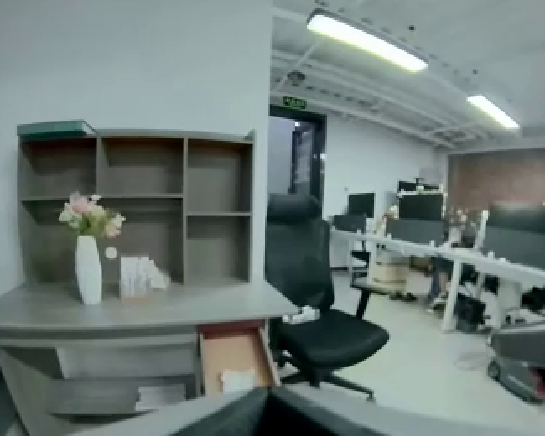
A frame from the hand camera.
Operator: Camera distance of the spot at pixel (451,342)? Don't use digits.
Robot: One hundred seventy-two centimetres
Operator: What depth does the camera see the spot at pixel (425,136) at? Don't use digits.
Robot: Four hundred nineteen centimetres
Operator: what depth is the spot at pixel (270,138) at
Don't use digits.
Robot: Four hundred ten centimetres
Operator: How far from the spot at pixel (440,116) is the spot at pixel (425,136)? Don't use digits.
Robot: Seventy centimetres
Operator: Along the viewing direction, how far away is the spot at pixel (440,116)? Don't use digits.
Robot: Three hundred fifty-two centimetres
Operator: When you look at this photo, can you tell me which of the two, the spot at pixel (69,321) or the spot at pixel (327,99), is positioned farther away from the camera that took it?
Robot: The spot at pixel (327,99)
Operator: How much distance separates the camera from the spot at pixel (408,128)? Don't use digits.
Robot: Four hundred six centimetres
Operator: Please estimate how far the spot at pixel (408,128) lies from the spot at pixel (69,321). Don't use digits.
Robot: Four hundred eighty-nine centimetres
